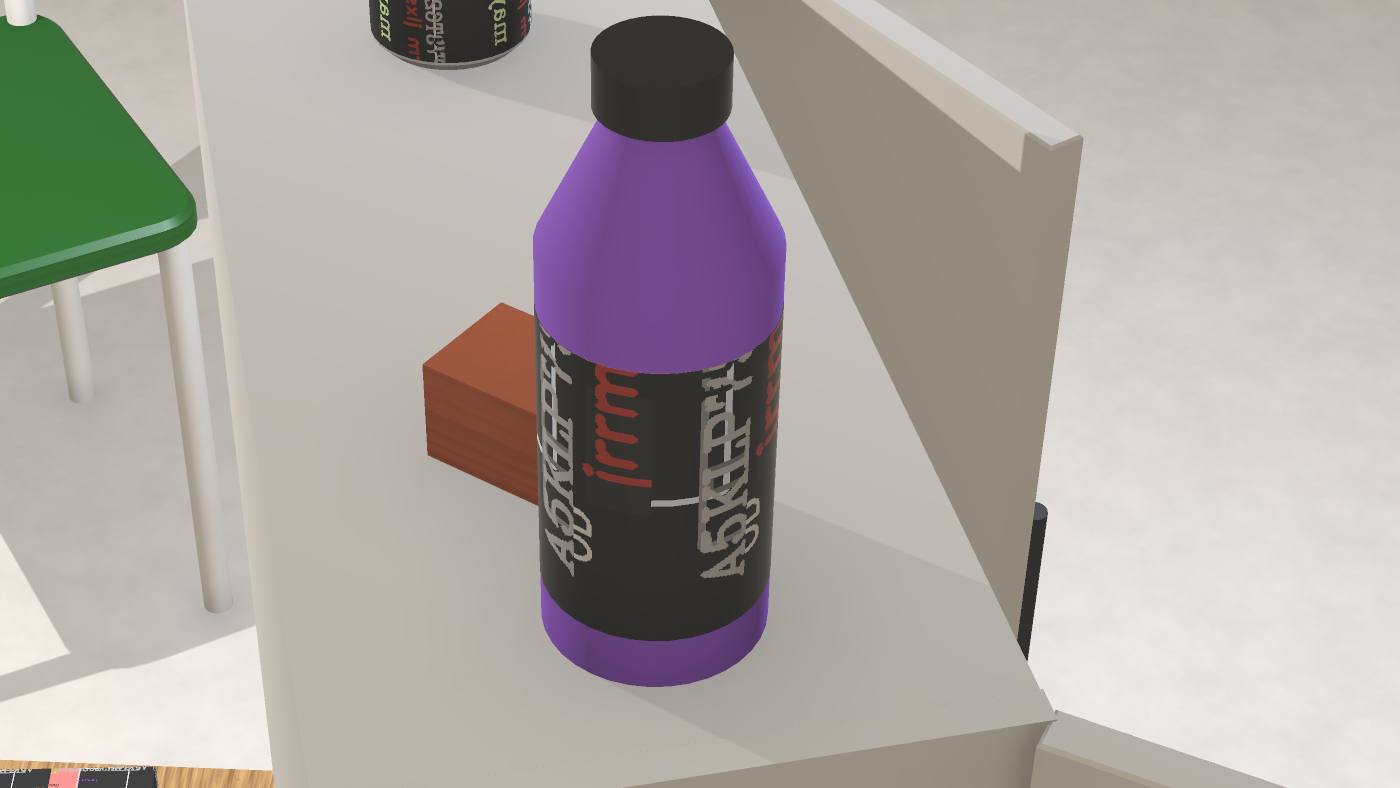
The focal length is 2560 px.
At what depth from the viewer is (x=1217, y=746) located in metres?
2.369

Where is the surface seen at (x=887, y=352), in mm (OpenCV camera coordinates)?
(68, -15, 921)

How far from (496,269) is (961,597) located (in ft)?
0.610

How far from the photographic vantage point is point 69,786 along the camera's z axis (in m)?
1.218

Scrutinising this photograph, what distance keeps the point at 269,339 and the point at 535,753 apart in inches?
7.02

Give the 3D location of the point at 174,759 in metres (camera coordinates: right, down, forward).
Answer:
(-0.479, 0.333, 2.328)

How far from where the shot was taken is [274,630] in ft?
2.416

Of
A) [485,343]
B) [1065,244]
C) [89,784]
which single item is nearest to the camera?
[485,343]

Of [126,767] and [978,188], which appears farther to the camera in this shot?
[126,767]

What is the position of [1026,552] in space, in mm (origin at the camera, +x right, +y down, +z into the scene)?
(117, 57, 915)

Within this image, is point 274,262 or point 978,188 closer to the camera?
point 274,262

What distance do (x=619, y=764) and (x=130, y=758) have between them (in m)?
1.827

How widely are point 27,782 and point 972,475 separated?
0.547 meters

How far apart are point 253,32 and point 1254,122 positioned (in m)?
2.551

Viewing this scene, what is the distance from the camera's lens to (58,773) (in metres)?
1.225

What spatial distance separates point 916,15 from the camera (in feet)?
11.291

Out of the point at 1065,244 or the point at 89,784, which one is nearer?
the point at 1065,244

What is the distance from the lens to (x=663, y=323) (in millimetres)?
543

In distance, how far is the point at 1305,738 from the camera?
2.379 m

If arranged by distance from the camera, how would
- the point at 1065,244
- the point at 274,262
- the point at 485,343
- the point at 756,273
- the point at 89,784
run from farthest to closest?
the point at 89,784 > the point at 1065,244 > the point at 274,262 > the point at 485,343 > the point at 756,273

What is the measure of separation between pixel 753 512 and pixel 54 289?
2174mm

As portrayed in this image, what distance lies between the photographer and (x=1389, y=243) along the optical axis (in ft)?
9.949

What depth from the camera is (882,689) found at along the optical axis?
609mm
